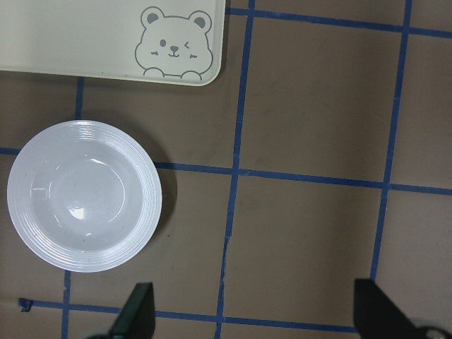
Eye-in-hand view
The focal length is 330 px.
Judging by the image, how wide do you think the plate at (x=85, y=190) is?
Around 22.2 cm, I'd say.
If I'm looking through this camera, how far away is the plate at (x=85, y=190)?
Estimated at 50.3 cm.
